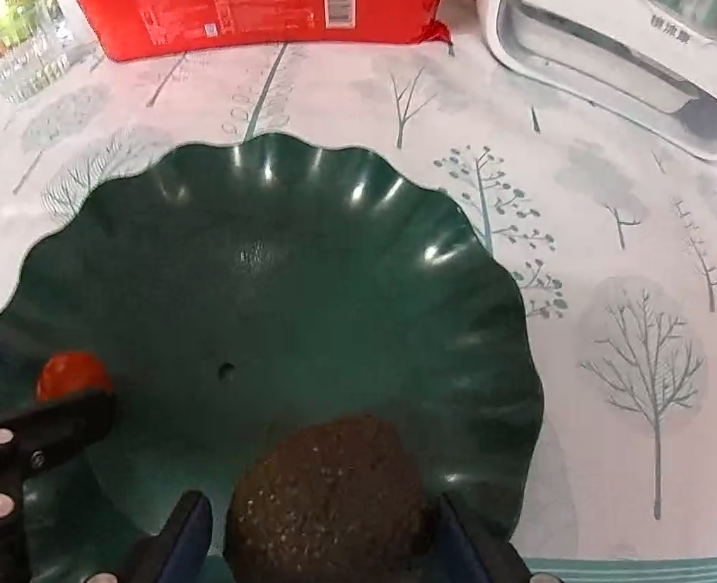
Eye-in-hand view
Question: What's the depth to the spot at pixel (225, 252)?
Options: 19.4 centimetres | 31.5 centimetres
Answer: 19.4 centimetres

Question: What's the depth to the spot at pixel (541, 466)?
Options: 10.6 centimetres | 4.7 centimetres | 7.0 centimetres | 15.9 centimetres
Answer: 15.9 centimetres

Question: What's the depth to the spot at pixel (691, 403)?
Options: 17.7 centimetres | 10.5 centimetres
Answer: 17.7 centimetres

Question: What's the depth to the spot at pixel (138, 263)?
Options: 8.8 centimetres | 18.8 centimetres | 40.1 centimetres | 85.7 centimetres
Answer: 18.8 centimetres

